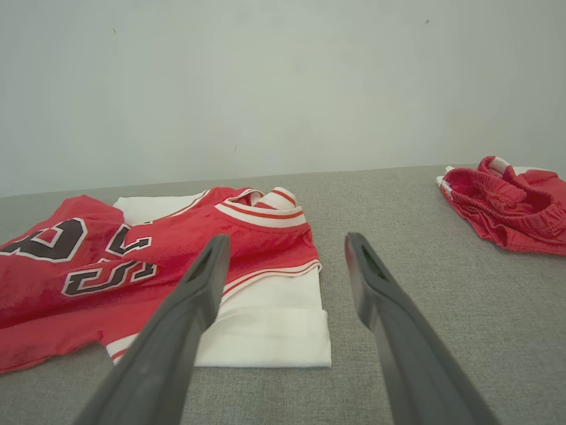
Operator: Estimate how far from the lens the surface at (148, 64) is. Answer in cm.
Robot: roughly 59.4 cm
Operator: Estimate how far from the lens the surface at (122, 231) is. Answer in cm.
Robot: roughly 25.4 cm
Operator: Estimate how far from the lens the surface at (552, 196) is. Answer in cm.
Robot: roughly 23.3 cm
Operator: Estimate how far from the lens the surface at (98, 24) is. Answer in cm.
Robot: roughly 57.0 cm
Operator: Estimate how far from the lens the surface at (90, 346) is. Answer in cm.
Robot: roughly 21.3 cm
